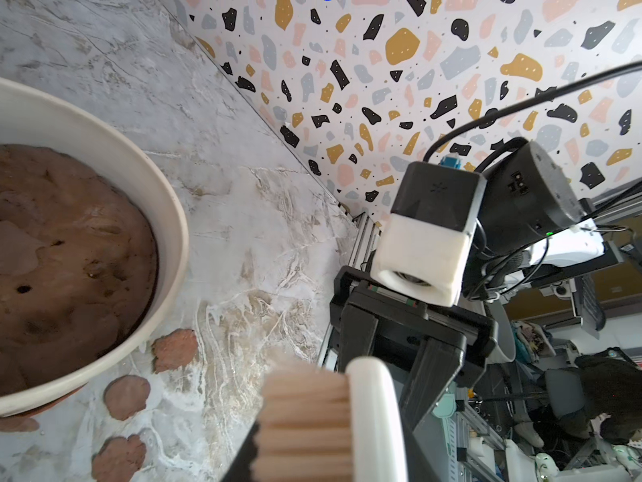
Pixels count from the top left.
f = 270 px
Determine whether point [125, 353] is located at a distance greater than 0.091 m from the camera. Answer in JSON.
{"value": true}
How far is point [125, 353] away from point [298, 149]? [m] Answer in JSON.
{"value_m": 0.644}
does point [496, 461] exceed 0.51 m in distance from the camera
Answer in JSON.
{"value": true}
